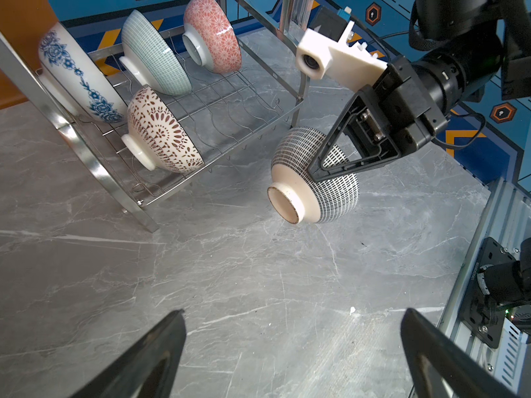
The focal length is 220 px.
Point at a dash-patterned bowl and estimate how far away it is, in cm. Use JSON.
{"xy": [332, 204], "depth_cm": 22.6}
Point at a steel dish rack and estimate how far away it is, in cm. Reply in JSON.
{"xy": [87, 152], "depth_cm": 21.2}
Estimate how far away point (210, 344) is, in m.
0.282
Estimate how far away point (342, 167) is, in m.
0.204
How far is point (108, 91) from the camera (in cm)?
27.4
